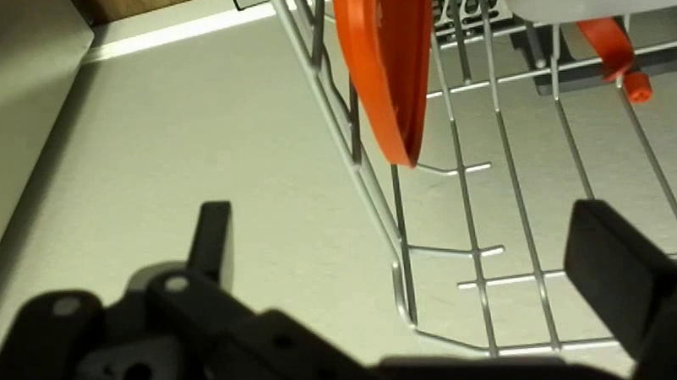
**Point (592, 271) is how far from the camera? Measure in centimeters.**
15.3 centimeters

**Say the depth of point (40, 357). Measure in centimeters.**
9.2 centimeters

**Is it point (675, 138) or point (358, 312) that's closer to the camera?**
point (675, 138)

**Length of the straight line joining point (675, 138) and point (358, 312)? Measure in centimeters.**
26.7 centimeters

**Tell me the distance between point (584, 122) and point (40, 357). Measure in centimeters.**
41.3 centimeters

**Pick the nearer of point (105, 94) and point (584, 122).**
point (584, 122)

**Say the depth of point (519, 103). Measure in centimeters.**
46.3 centimeters

